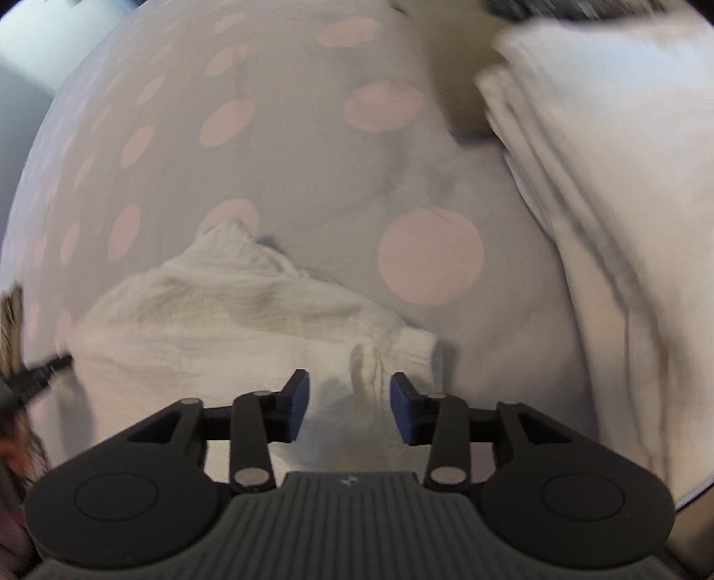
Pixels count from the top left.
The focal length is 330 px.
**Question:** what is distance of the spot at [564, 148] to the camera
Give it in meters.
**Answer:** 0.110 meters.

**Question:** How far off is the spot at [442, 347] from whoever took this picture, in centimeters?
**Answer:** 19.8 centimeters.

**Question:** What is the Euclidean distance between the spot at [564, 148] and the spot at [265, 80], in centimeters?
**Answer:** 31.2 centimeters.

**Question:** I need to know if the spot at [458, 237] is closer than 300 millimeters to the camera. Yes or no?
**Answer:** Yes.

